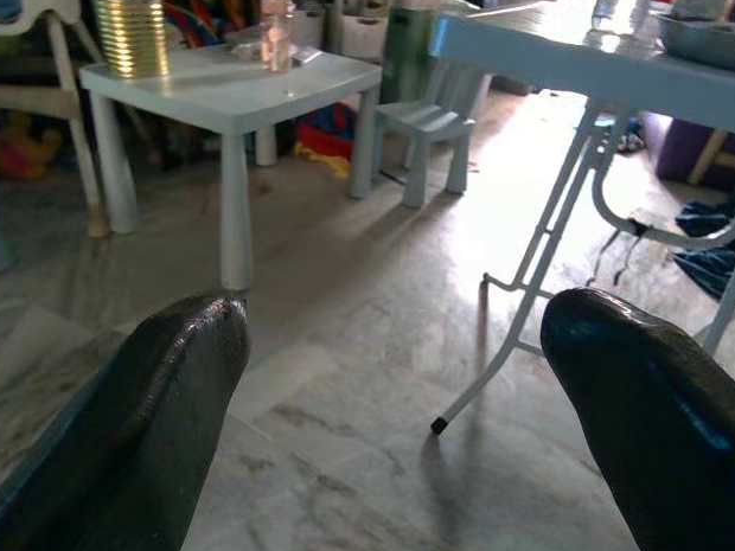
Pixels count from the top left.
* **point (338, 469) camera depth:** 88.6 cm
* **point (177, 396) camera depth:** 6.8 cm
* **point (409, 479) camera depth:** 88.8 cm
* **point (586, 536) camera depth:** 84.3 cm
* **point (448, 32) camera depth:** 50.8 cm
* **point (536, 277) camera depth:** 98.4 cm
